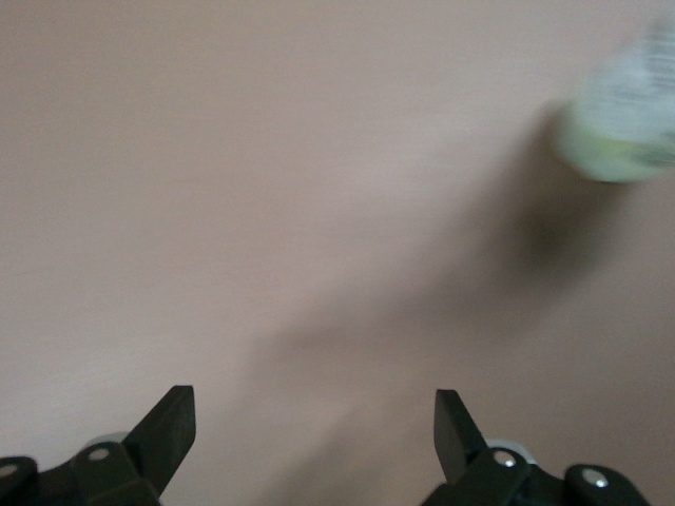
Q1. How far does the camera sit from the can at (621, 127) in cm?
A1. 22.1

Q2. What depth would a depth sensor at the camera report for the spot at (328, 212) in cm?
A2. 24.4

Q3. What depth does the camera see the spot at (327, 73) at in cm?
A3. 25.3

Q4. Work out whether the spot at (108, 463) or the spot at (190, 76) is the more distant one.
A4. spot at (190, 76)

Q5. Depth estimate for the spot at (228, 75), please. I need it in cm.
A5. 24.6

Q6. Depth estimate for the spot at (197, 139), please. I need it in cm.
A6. 24.0

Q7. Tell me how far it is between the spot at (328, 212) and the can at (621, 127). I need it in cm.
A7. 16.8

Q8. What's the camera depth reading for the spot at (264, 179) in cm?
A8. 24.2

